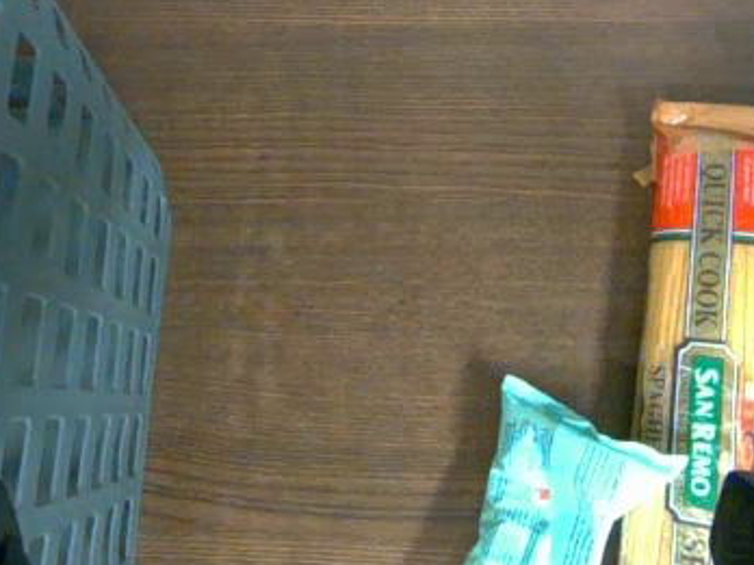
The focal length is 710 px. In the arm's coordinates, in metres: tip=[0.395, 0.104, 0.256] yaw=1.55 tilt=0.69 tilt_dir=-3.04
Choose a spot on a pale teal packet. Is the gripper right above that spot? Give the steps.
Pale teal packet: at (573, 475)
Where the gripper would land: (422, 457)
Gap right in the picture: about 0.066 m
Gap up in the picture: about -0.006 m
Picture right, in the arm's axes = (cos(yaw), sin(yaw)) = (cos(1.55), sin(1.55)) = (0.021, 1.000)
Picture up, in the arm's axes = (-sin(yaw), cos(yaw)) = (-1.000, 0.021)
Move = gap right * picture right + gap up * picture up = 0.066 * (0.021, 1.000) + (-0.006) * (-1.000, 0.021) = (0.007, 0.066) m
Target = tip + move = (0.395, 0.104) + (0.007, 0.066) = (0.402, 0.170) m
Length of the move = sqrt(0.007^2 + 0.066^2) = 0.066 m
Lined up (within 0.02 m)? 0.066 >= 0.02, so no
